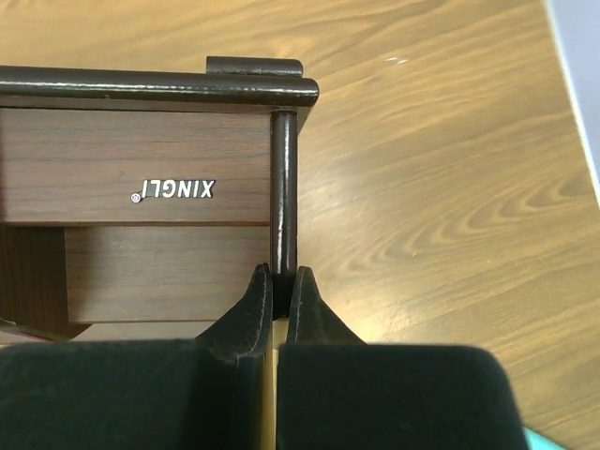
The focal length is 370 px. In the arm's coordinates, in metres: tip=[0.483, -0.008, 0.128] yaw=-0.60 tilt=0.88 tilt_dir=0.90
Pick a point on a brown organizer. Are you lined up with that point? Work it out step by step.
Brown organizer: at (95, 141)
Going straight down, the gripper lands at: (280, 255)
Gap right in the picture ≈ -0.067 m
Gap up in the picture ≈ 0.051 m
Picture right, in the arm's axes = (cos(yaw), sin(yaw)) = (cos(-0.60), sin(-0.60)) = (0.825, -0.565)
Picture up, in the arm's axes = (-sin(yaw), cos(yaw)) = (0.565, 0.825)
Move = gap right × picture right + gap up × picture up = -0.067 × (0.825, -0.565) + 0.051 × (0.565, 0.825) = (-0.026, 0.080) m
New position = tip + move = (0.483, -0.008) + (-0.026, 0.080) = (0.457, 0.072) m
Distance to move = √((-0.026)² + 0.080²) = 0.084 m
Lined up (within 0.02 m)? 0.084 ≥ 0.02, so no
